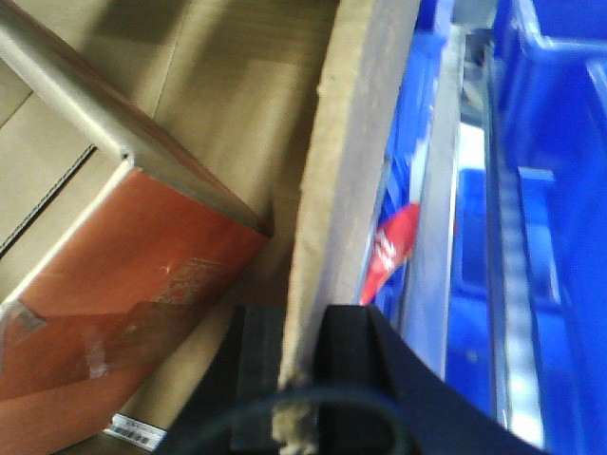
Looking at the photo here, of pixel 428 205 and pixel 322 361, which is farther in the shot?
pixel 428 205

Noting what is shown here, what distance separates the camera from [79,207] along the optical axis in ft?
0.930

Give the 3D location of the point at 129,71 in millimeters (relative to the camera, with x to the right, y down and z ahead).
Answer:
(-121, -109, 327)

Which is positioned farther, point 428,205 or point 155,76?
point 428,205

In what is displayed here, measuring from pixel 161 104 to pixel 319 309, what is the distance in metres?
0.260

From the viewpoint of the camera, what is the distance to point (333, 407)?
79 millimetres

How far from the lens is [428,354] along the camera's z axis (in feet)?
1.276

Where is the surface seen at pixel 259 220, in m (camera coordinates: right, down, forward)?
(-0.026, -0.004, 0.278)

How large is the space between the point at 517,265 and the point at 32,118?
44.8cm

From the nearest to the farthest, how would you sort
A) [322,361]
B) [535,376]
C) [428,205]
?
1. [322,361]
2. [535,376]
3. [428,205]

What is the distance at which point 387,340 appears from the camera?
9.3cm

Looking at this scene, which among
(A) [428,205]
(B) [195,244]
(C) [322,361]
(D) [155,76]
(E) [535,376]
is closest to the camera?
(C) [322,361]

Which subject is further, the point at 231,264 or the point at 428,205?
the point at 428,205

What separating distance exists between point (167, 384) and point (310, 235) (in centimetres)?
22.0

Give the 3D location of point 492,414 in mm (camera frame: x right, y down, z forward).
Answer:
(151, 150, 385)

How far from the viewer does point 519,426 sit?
0.378 meters

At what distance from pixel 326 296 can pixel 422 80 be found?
346 millimetres

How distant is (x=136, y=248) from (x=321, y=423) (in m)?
0.125

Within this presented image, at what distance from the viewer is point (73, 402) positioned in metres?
0.232

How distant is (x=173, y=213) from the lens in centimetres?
18.4

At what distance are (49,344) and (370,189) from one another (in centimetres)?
13.9

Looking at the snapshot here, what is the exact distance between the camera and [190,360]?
0.916 ft

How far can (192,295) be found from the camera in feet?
0.831
